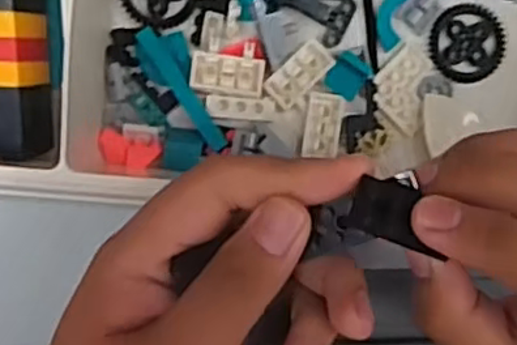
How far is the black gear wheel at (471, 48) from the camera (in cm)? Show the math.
Opposite edges: (466, 2), (466, 84)
True span ≈ 3.8 cm
Apparent span = 84 − 2 = 82 px
Focal length ≈ 780 px
Depth = focal length × true span / apparent span = 780 × 3.8 / 82 = 36.1 cm
